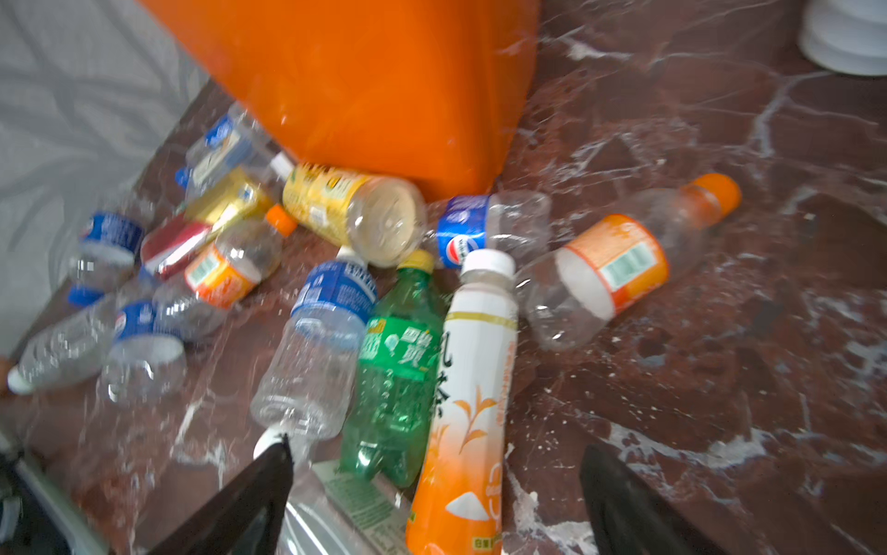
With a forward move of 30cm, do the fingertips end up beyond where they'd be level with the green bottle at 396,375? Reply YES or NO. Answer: YES.
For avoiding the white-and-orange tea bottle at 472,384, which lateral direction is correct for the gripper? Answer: left
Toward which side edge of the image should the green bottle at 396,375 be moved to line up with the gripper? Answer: right
